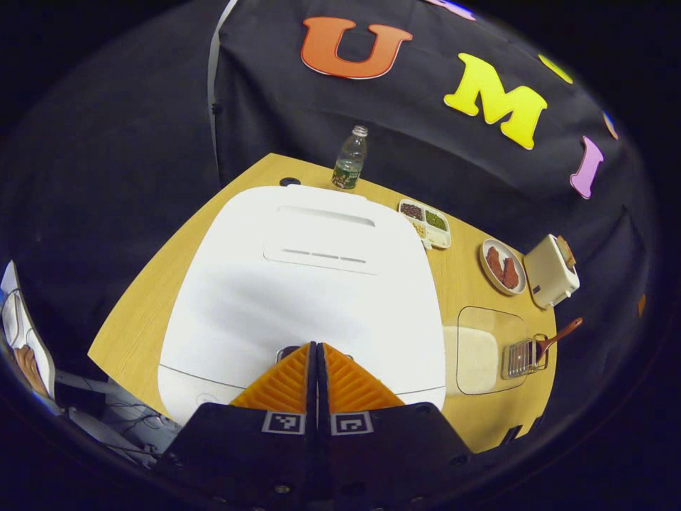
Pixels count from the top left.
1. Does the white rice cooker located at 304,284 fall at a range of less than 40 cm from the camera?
yes
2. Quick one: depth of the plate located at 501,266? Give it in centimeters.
51.2 cm
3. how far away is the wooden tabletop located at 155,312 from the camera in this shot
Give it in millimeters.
261 mm
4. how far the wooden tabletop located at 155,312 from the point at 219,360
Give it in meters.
0.260 m
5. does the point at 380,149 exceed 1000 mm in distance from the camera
no
